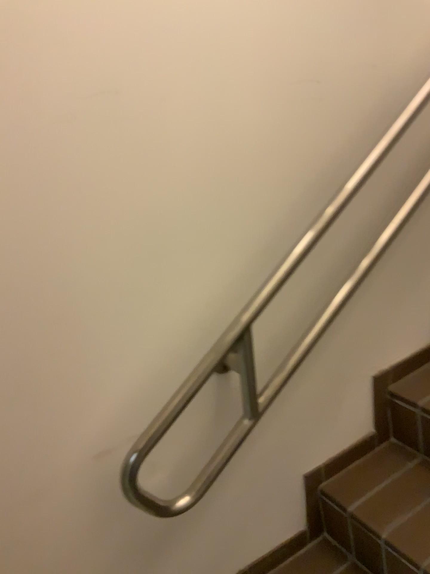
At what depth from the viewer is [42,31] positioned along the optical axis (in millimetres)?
711

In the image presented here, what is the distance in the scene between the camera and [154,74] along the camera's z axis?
0.81m

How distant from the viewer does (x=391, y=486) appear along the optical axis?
4.08 feet

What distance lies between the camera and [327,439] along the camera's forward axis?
1.30 m

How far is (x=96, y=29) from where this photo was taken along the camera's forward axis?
748 mm

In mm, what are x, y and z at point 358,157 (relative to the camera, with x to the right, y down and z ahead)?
(340, -291, 1134)

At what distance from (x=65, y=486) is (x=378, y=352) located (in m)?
0.88

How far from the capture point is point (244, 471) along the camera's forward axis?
1.14m

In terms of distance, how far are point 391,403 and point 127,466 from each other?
2.52ft

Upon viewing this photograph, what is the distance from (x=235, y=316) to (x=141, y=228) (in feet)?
0.83

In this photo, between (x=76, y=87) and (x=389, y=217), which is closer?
(x=76, y=87)

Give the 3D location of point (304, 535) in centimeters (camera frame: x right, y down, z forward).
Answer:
(25, 70, 132)

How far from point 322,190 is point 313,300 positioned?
26cm

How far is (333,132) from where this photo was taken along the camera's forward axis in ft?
3.51

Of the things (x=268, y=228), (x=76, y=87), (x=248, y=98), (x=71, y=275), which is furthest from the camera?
(x=268, y=228)

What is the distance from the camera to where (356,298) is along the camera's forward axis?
4.05ft

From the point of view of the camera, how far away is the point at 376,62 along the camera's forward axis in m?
1.10

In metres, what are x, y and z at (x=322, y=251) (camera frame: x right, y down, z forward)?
(0.26, -0.07, 1.13)

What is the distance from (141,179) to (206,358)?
13.8 inches

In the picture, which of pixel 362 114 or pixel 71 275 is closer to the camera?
pixel 71 275

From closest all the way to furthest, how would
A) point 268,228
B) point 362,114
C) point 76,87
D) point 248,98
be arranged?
point 76,87
point 248,98
point 268,228
point 362,114

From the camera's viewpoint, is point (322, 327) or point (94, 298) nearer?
point (94, 298)

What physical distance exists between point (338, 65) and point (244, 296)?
53 centimetres
